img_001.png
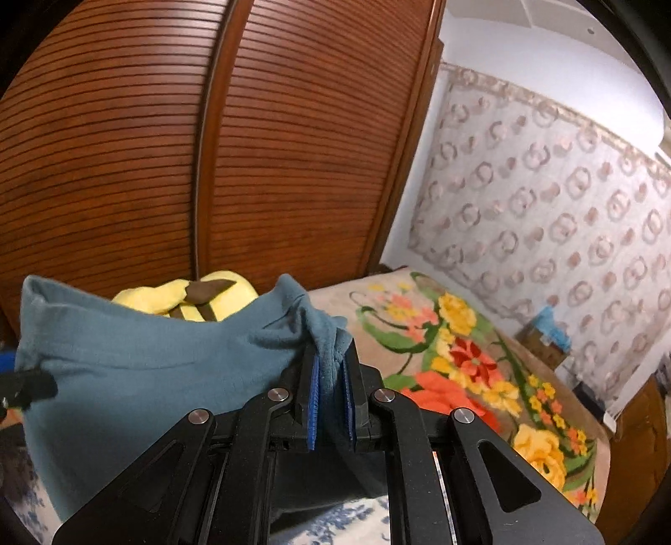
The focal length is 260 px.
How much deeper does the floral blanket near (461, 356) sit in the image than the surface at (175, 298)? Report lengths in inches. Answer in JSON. {"answer_in": 15.5}
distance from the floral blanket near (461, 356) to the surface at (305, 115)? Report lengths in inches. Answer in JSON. {"answer_in": 36.1}
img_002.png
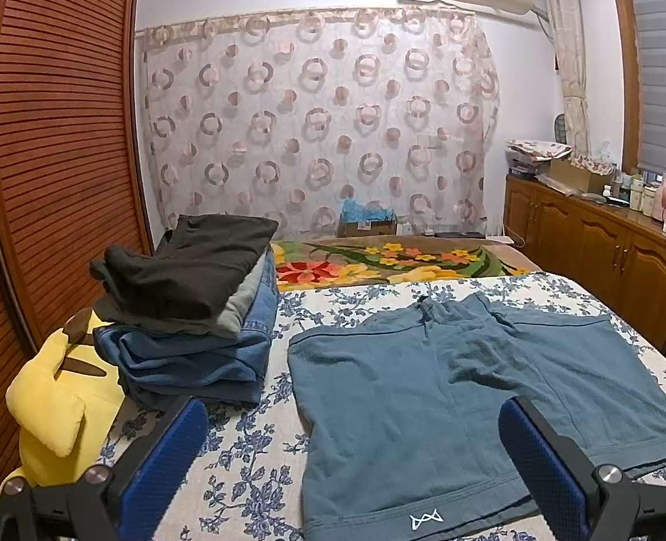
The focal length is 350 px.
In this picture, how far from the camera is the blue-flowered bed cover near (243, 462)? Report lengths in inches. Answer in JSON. {"answer_in": 9.9}
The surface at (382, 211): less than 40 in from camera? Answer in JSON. {"answer": false}
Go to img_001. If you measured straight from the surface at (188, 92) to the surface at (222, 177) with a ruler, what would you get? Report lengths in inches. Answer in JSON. {"answer_in": 9.3}
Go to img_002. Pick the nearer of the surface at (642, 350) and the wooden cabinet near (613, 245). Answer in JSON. {"answer": "surface at (642, 350)"}
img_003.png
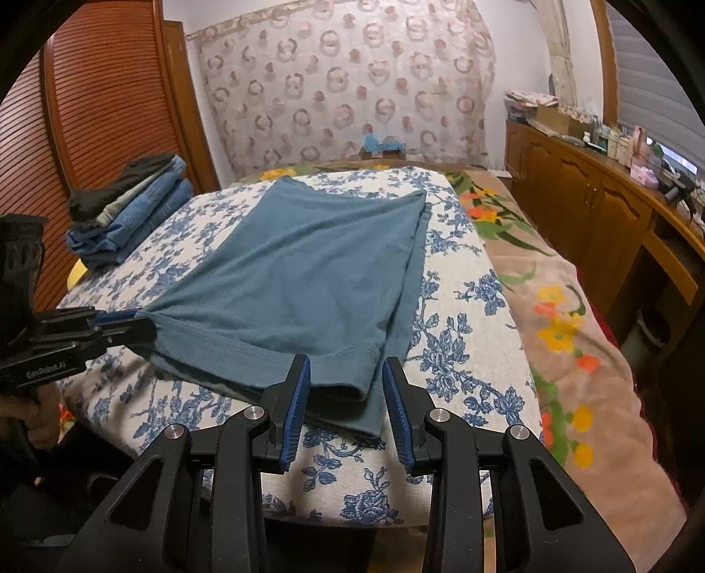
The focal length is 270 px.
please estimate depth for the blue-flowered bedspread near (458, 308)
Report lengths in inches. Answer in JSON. {"answer_in": 7.5}
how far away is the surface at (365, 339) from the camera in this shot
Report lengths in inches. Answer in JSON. {"answer_in": 6.7}
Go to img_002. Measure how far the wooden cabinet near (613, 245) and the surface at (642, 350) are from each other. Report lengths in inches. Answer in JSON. {"answer_in": 49.9}
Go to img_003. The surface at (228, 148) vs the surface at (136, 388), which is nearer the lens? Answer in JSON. {"answer": "surface at (136, 388)"}
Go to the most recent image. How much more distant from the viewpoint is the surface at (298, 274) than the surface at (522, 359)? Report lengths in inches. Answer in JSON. {"answer_in": 3.2}
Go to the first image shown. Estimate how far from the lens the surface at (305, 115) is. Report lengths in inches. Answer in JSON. {"answer_in": 23.2}
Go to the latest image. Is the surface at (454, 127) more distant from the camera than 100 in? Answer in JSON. {"answer": false}
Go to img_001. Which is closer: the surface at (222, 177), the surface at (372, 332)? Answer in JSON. {"answer": "surface at (222, 177)"}
